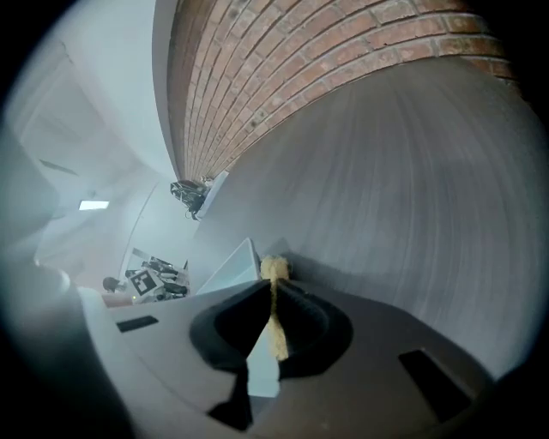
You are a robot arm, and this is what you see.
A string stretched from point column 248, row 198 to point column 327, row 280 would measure 0.292 m.
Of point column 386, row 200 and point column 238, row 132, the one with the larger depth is point column 238, row 132.
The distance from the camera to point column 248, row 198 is 0.354 m.
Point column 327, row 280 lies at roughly 0.110 m from the camera.
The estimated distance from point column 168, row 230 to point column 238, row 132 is 4.209 m.
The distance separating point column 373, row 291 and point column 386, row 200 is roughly 0.084 m.
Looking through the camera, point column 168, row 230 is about 3.437 m away.
